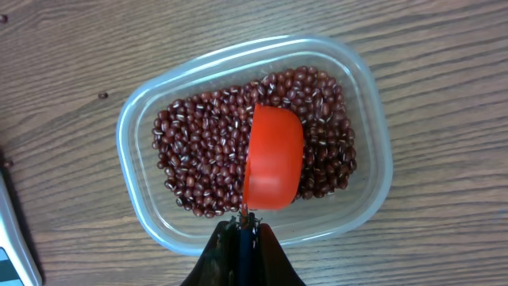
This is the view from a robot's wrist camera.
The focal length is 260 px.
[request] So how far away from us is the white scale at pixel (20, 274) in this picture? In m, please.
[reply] Roughly 0.257 m from the viewpoint.
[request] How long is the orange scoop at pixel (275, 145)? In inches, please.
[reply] 2.2 in end to end.
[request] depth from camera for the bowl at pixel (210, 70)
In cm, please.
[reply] Close to 15.3 cm.
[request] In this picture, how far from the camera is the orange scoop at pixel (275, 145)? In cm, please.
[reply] Estimated at 13.4 cm.
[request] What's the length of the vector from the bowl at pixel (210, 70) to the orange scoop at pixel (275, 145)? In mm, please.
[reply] Straight line: 61 mm.
